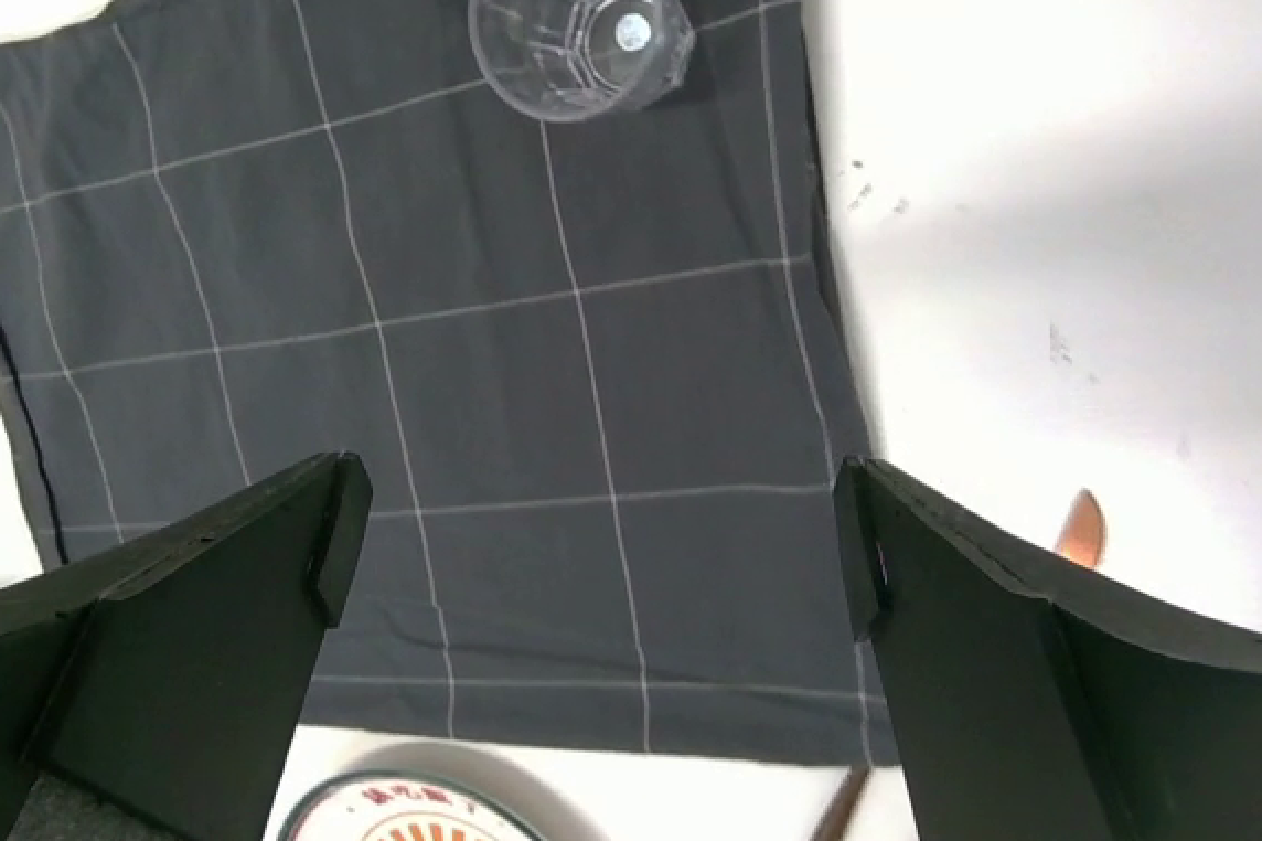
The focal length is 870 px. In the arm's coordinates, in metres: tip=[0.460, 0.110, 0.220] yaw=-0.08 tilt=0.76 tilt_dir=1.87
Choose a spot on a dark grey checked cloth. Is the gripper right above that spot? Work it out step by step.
Dark grey checked cloth: at (254, 228)
Where the gripper would land: (788, 331)
Error right in the picture ≈ -0.243 m
Error up in the picture ≈ 0.036 m
Picture right, in the arm's axes = (cos(yaw), sin(yaw)) = (cos(-0.08), sin(-0.08)) = (0.997, -0.080)
Picture up, in the arm's axes = (-sin(yaw), cos(yaw)) = (0.080, 0.997)
Move = error right × picture right + error up × picture up = -0.243 × (0.997, -0.080) + 0.036 × (0.080, 0.997) = (-0.239, 0.055) m
New position = tip + move = (0.460, 0.110) + (-0.239, 0.055) = (0.221, 0.165) m
Length of the move = √((-0.239)² + 0.055²) = 0.245 m
Lined up (within 0.02 m)? 0.245 ≥ 0.02, so no
